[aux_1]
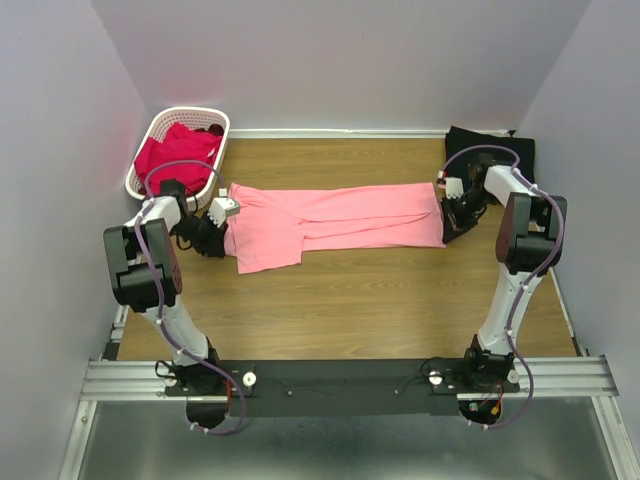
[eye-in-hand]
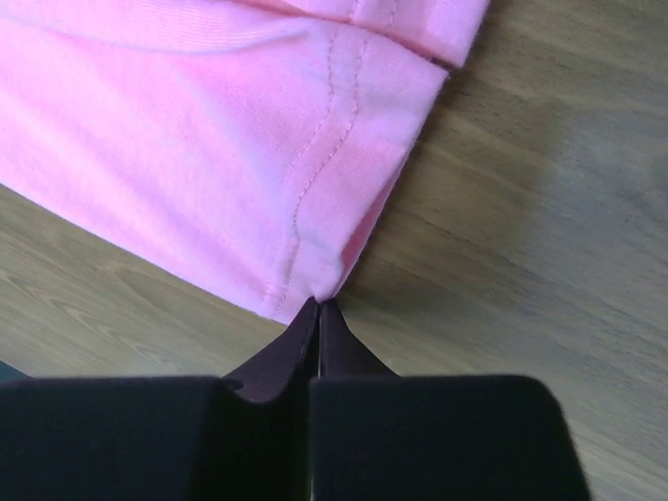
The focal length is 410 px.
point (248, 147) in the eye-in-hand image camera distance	4 inches
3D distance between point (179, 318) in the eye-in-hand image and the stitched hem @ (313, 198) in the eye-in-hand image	5 inches
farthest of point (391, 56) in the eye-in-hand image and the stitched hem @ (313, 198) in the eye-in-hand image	the stitched hem @ (313, 198) in the eye-in-hand image
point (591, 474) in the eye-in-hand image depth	6 inches
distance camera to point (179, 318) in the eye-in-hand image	8 inches
